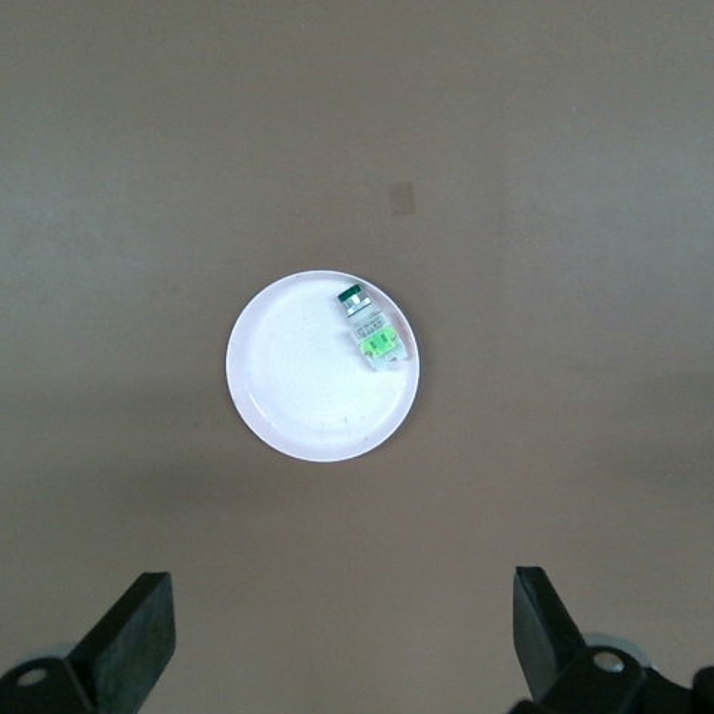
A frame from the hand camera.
Prompt: Check: the plate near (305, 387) lies to the left of the end effector? True or false?
Response: true

Prompt: Along the direction of approach, how far does the plate lie ahead of the tips? [cm] A rough figure will do.
Response: 41

